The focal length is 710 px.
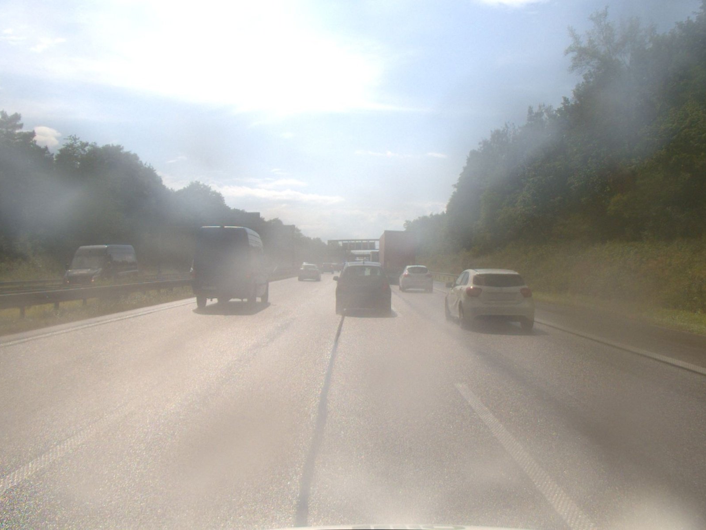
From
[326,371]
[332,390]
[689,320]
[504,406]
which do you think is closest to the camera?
[504,406]

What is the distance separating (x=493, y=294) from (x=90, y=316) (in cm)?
1092

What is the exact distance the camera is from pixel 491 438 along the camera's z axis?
6367mm

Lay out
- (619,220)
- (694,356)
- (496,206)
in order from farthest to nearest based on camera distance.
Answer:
(496,206), (619,220), (694,356)

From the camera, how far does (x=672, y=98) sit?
38187 millimetres

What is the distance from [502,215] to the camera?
65.8 meters

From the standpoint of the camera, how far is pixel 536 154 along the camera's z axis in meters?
61.9

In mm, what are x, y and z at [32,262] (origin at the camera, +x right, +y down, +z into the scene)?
(-33156, -301, 74658)

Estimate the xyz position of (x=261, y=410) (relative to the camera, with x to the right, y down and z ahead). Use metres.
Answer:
(-0.94, 1.42, 7.36)

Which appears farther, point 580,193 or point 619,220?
point 580,193

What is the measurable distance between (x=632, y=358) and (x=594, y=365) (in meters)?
1.08

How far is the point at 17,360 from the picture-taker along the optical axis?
36.0ft

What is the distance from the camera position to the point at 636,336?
15.6m

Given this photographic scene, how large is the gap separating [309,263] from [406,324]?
45.3 meters

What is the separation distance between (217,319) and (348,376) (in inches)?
408

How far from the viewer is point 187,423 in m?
6.76

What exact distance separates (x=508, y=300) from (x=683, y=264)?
12899 mm

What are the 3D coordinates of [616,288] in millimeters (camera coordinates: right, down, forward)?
(11623, 967, 31191)

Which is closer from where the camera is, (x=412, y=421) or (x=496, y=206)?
(x=412, y=421)

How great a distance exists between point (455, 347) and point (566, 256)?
3181 cm

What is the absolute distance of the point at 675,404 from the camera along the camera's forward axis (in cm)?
791

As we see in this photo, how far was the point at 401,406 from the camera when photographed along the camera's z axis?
25.5 ft

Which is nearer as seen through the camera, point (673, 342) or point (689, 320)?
point (673, 342)
